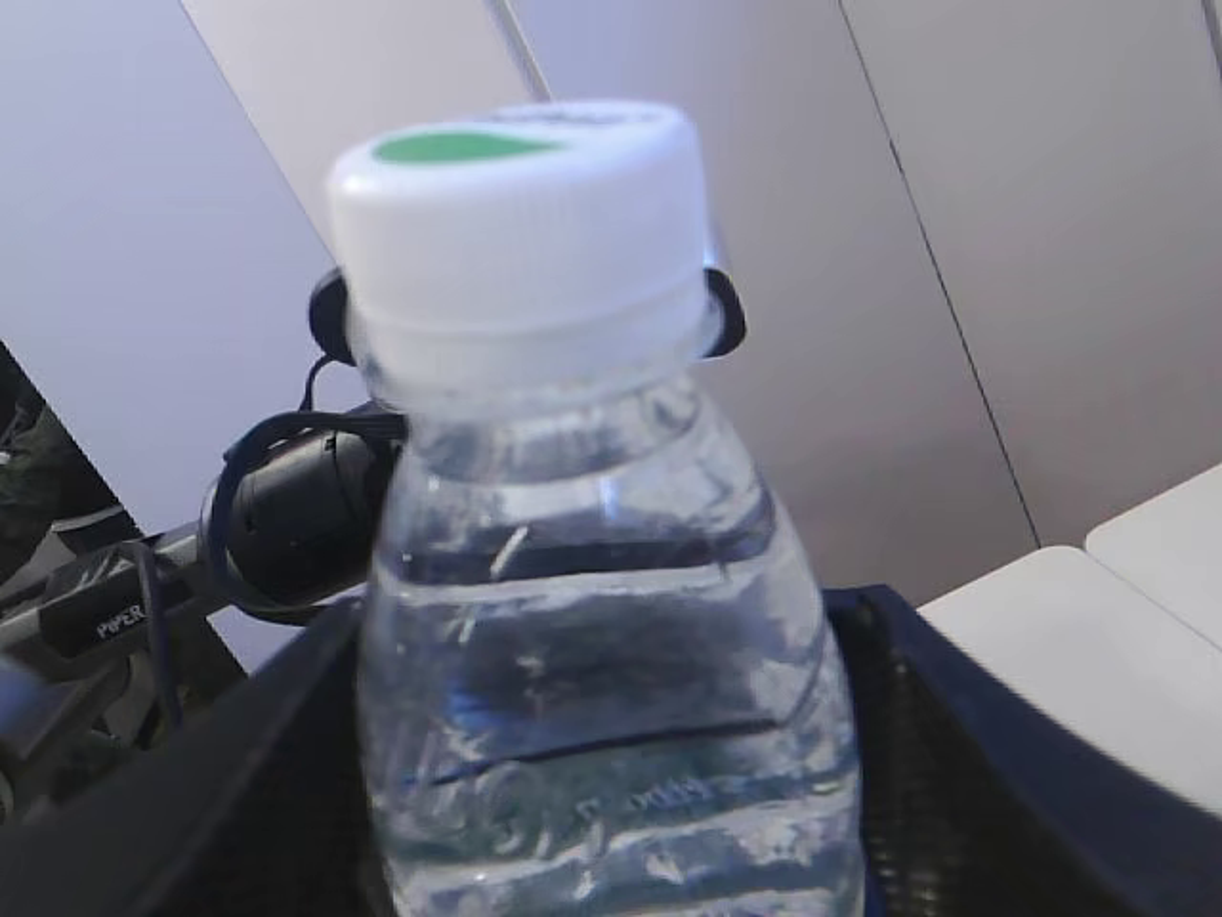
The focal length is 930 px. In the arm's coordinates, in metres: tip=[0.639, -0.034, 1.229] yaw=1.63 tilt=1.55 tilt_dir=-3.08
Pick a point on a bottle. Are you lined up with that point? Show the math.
Bottle: at (608, 715)
Going straight down, the gripper lands at: (604, 619)
Offset right in the image ≈ 0.003 m
Offset up in the image ≈ -0.024 m
Image right, in the arm's axes = (cos(yaw), sin(yaw)) = (cos(1.63), sin(1.63)) = (-0.059, 0.998)
Image up, in the arm's axes = (-sin(yaw), cos(yaw)) = (-0.998, -0.059)
Move = offset right * image right + offset up * image up = 0.003 * (-0.059, 0.998) + (-0.024) * (-0.998, -0.059) = (0.024, 0.004) m
Target = tip + move = (0.639, -0.034) + (0.024, 0.004) = (0.663, -0.030) m
Distance to move = sqrt(0.024^2 + 0.004^2) = 0.024 m
Lined up (within 0.02 m)? 0.024 >= 0.02, so no
